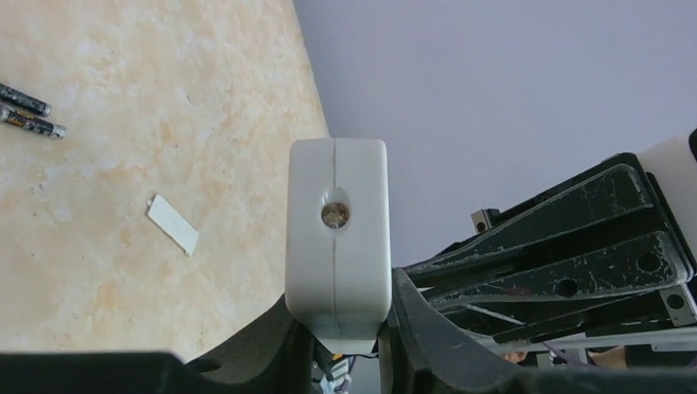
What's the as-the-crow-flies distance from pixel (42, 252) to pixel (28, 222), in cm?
around 2.1 cm
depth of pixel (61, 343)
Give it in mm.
around 290 mm
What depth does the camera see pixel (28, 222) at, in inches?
around 11.2 in
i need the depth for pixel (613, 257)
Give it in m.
around 0.188 m
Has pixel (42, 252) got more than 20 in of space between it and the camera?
no
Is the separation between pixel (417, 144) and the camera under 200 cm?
yes
